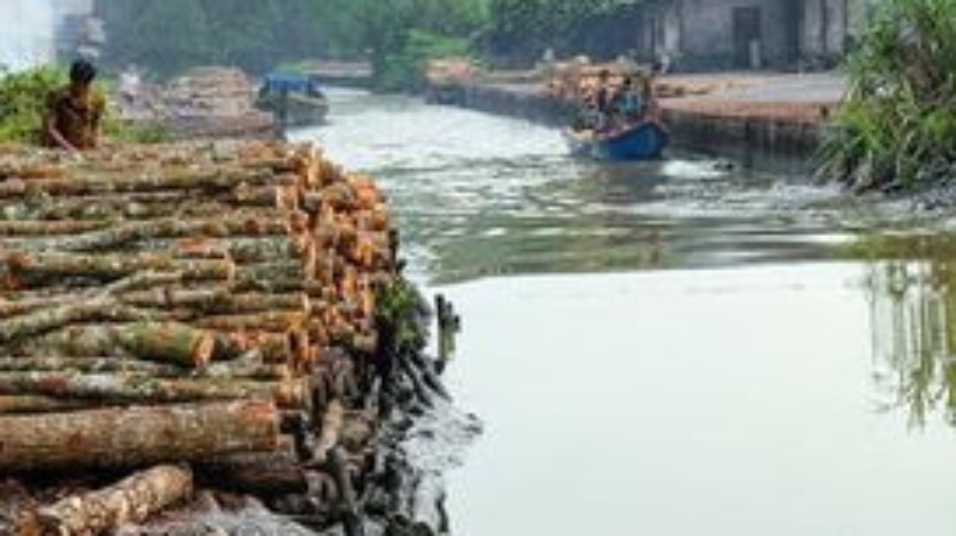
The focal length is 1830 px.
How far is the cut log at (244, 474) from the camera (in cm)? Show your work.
Opposite edges: (196, 473), (307, 474)
Actual span ~ 36.9 cm
Span in the image = sqrt((307 - 196)**2 + (474 - 473)**2) = 111 px
Depth = focal length * actual span / span in the image = 1830 * 36.9 / 111 = 608.4 cm
